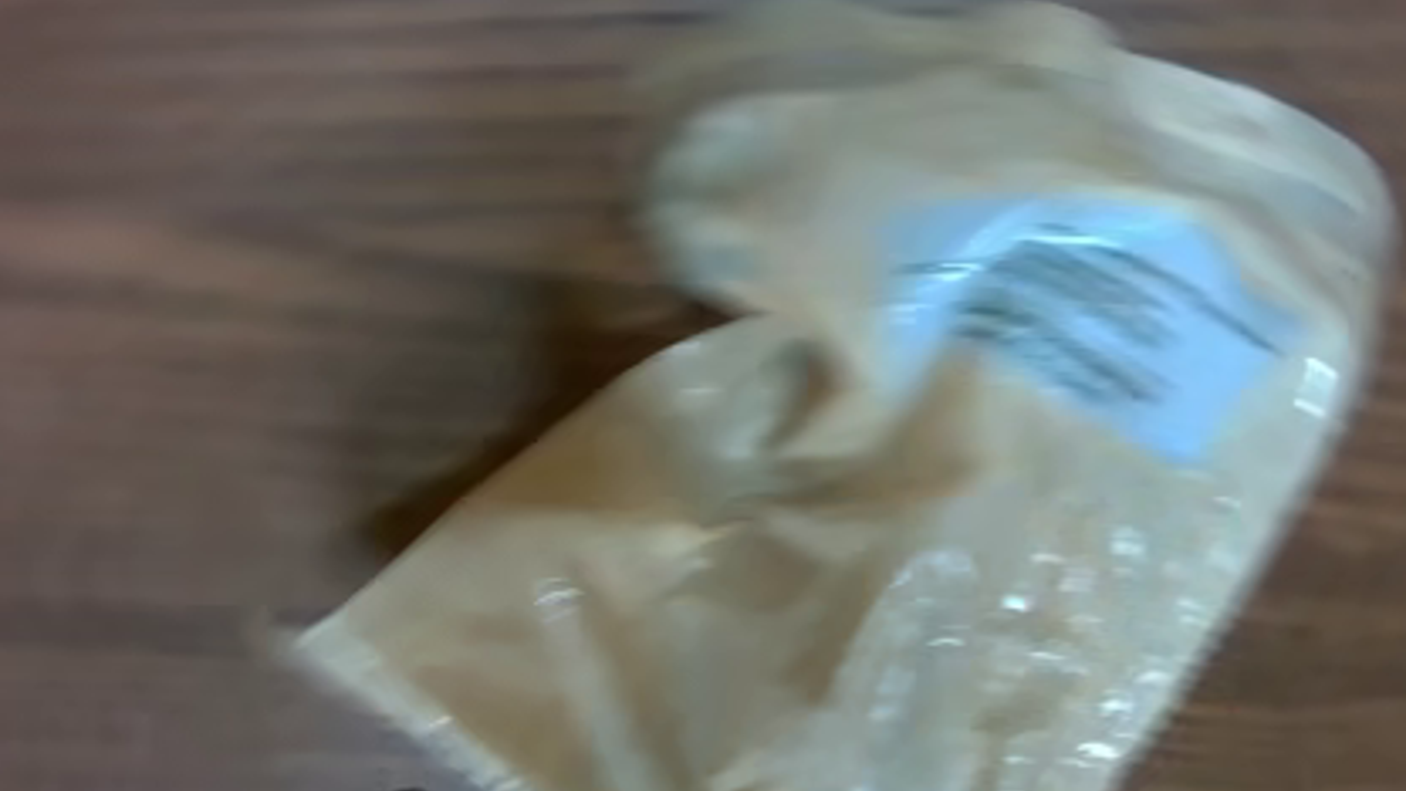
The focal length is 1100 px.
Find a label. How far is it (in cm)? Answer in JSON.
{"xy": [1089, 289], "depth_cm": 16.1}
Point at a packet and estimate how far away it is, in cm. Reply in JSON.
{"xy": [795, 630], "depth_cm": 17.1}
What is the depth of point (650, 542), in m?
0.173
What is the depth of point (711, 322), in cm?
20.1
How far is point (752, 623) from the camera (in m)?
0.172
